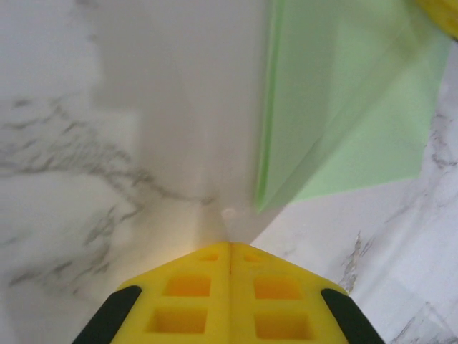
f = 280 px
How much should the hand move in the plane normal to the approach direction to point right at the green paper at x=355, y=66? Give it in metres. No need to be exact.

right by 0.04 m, up by 0.06 m

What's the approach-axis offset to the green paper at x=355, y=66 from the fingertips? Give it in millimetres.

34 mm

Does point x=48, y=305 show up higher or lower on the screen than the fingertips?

lower

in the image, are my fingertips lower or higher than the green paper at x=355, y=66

lower

